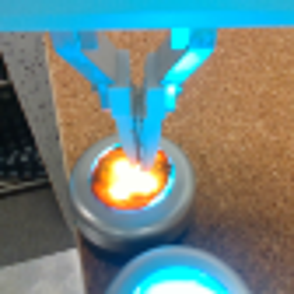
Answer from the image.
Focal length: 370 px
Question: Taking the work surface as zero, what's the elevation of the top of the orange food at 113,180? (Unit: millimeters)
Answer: 42 mm

